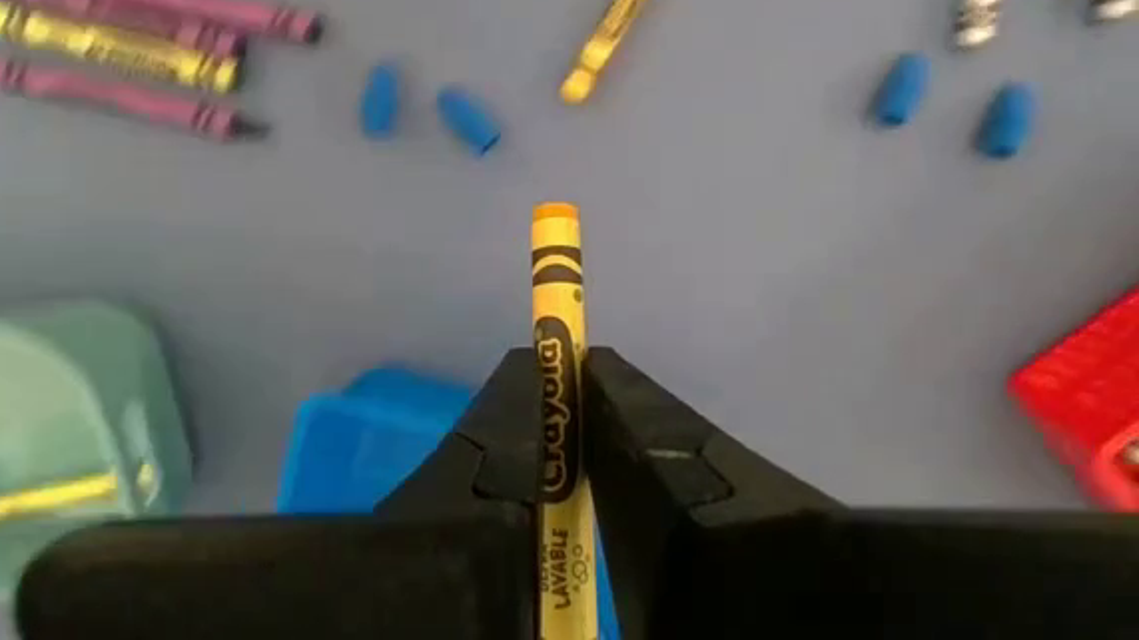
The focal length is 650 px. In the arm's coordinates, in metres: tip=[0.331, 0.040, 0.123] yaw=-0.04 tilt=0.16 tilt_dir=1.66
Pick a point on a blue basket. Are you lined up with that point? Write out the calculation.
Blue basket: pixel (395, 411)
Where the gripper would land: (540, 261)
Error right in the picture: about -0.043 m
Error up in the picture: about -0.035 m
Picture right, in the arm's axes = (cos(yaw), sin(yaw)) = (cos(-0.04), sin(-0.04)) = (0.999, -0.040)
Picture up, in the arm's axes = (-sin(yaw), cos(yaw)) = (0.040, 0.999)
Move = error right * picture right + error up * picture up = -0.043 * (0.999, -0.040) + (-0.035) * (0.040, 0.999) = (-0.044, -0.033) m
New position = tip + move = (0.331, 0.040) + (-0.044, -0.033) = (0.287, 0.007) m
Distance to move = sqrt((-0.044)^2 + (-0.033)^2) = 0.055 m
Lined up (within 0.02 m)? 0.055 >= 0.02, so no
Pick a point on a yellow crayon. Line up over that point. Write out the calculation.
Yellow crayon: pixel (569, 589)
Where the gripper would land: (540, 261)
Error right in the picture: about 0.000 m
Error up in the picture: about -0.021 m
Picture right, in the arm's axes = (cos(yaw), sin(yaw)) = (cos(-0.04), sin(-0.04)) = (0.999, -0.040)
Picture up, in the arm's axes = (-sin(yaw), cos(yaw)) = (0.040, 0.999)
Move = error right * picture right + error up * picture up = 0.000 * (0.999, -0.040) + (-0.021) * (0.040, 0.999) = (-0.001, -0.021) m
New position = tip + move = (0.331, 0.040) + (-0.001, -0.021) = (0.330, 0.019) m
Distance to move = sqrt((-0.001)^2 + (-0.021)^2) = 0.021 m
Already lined up (within 0.02 m)? 0.021 >= 0.02, so no
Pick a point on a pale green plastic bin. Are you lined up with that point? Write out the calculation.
Pale green plastic bin: pixel (18, 401)
Where the gripper would land: (540, 261)
Error right in the picture: about -0.194 m
Error up in the picture: about -0.054 m
Picture right, in the arm's axes = (cos(yaw), sin(yaw)) = (cos(-0.04), sin(-0.04)) = (0.999, -0.040)
Picture up, in the arm's axes = (-sin(yaw), cos(yaw)) = (0.040, 0.999)
Move = error right * picture right + error up * picture up = -0.194 * (0.999, -0.040) + (-0.054) * (0.040, 0.999) = (-0.196, -0.046) m
New position = tip + move = (0.331, 0.040) + (-0.196, -0.046) = (0.135, -0.006) m
Distance to move = sqrt((-0.196)^2 + (-0.046)^2) = 0.201 m
Lined up (within 0.02 m)? 0.201 >= 0.02, so no
